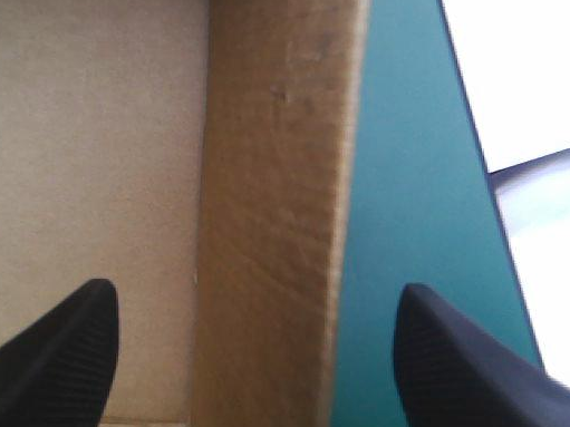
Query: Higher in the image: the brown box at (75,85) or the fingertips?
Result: The brown box at (75,85).
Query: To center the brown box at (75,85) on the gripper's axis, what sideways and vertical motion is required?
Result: Left by 6.7 cm and up by 3.2 cm.
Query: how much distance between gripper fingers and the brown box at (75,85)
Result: ~12.6 cm.
